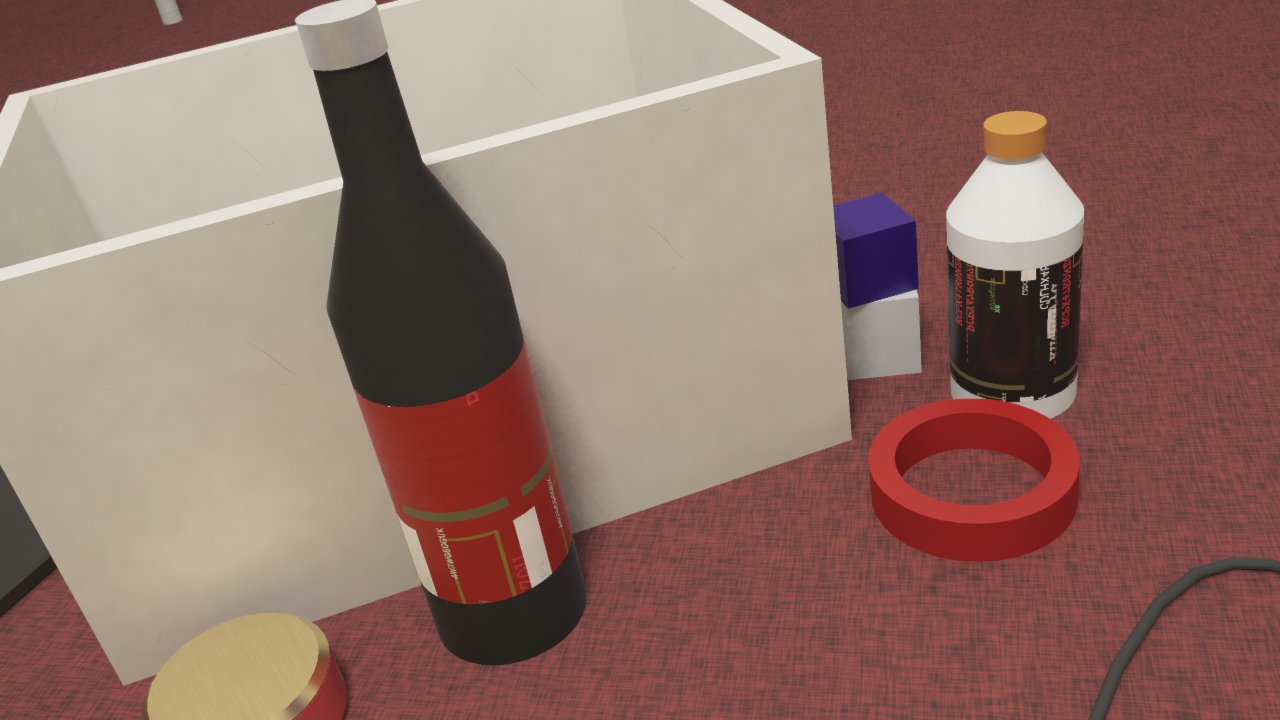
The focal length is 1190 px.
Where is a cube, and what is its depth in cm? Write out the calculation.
Location: (874, 250)
Opposite edges: (872, 195), (881, 299)
Size in pixels = √((881 - 872)² + (299 - 195)²) = 104 px
True size ≈ 6.2 cm
Distance from the camera = focal length × true size / size in pixels = 1190 × 6.2 / 104 = 70.9 cm
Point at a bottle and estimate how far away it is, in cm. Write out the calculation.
Location: (1015, 273)
Opposite edges: (1015, 111), (1015, 403)
Size in pixels = 403 - 111 = 292 px
True size ≈ 15.6 cm
Distance from the camera = focal length × true size / size in pixels = 1190 × 15.6 / 292 = 63.6 cm
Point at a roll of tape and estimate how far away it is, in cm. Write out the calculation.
Location: (971, 523)
Opposite edges: (870, 480), (1078, 480)
Size in pixels = 1078 - 870 = 208 px
True size ≈ 9.8 cm
Distance from the camera = focal length × true size / size in pixels = 1190 × 9.8 / 208 = 56.1 cm
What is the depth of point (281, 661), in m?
0.54
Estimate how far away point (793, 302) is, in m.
0.61
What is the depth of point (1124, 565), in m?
0.55
